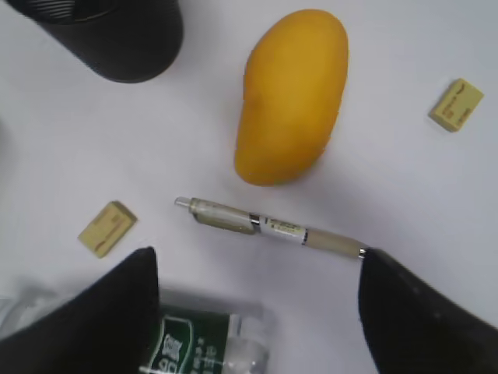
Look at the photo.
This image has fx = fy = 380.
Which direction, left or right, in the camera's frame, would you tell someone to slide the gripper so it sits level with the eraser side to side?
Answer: left
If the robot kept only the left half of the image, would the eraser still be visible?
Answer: yes
